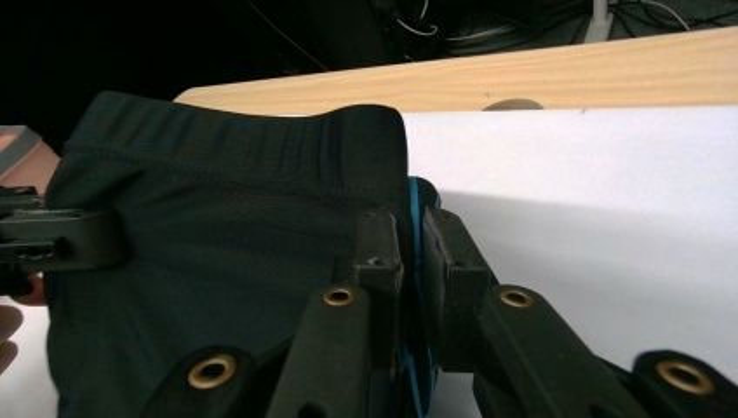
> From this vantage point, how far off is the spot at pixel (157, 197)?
15.0 cm
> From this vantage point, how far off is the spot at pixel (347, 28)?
131.4 cm
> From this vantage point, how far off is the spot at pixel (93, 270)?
15.7 cm
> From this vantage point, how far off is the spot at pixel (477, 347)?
7.0 cm
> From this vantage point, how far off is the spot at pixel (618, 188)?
16.8 cm
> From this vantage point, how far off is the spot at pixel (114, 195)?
14.9 cm
